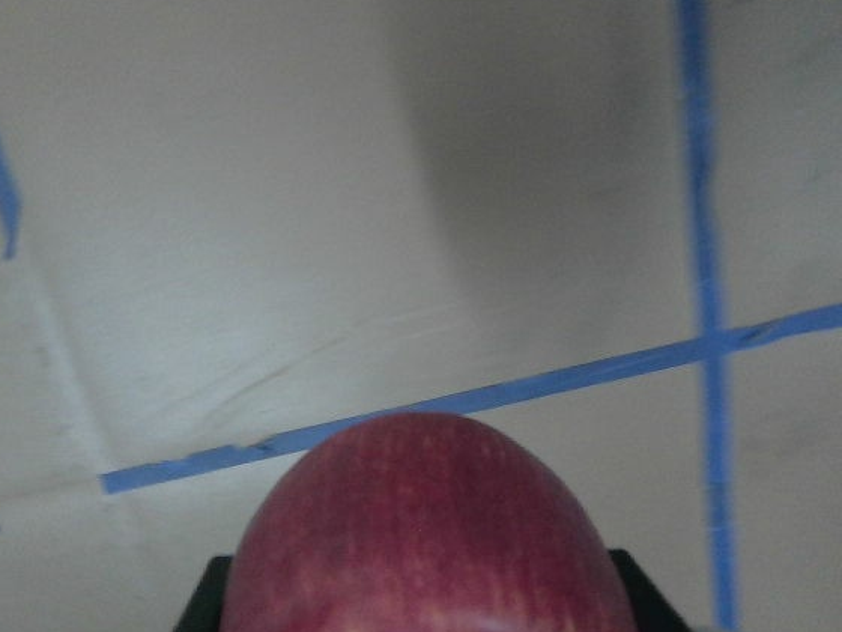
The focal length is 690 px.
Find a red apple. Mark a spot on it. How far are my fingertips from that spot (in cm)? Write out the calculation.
Where the fingertips would meet: at (416, 583), depth: about 16.0 cm
Red apple: at (418, 556), depth: about 10.9 cm
Ahead = object depth - fingertip depth = 10.9 - 16.0 = -5.1 cm
Right of the fingertips: about -0.3 cm
Down from the fingertips: about -2.3 cm
Distance = sqrt(ahead^2 + right^2 + down^2) = sqrt((-5.1)^2 + (-0.3)^2 + (-2.3)^2) = 5.6 cm
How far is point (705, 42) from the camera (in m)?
0.23
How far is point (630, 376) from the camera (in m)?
0.27
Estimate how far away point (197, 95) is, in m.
0.24
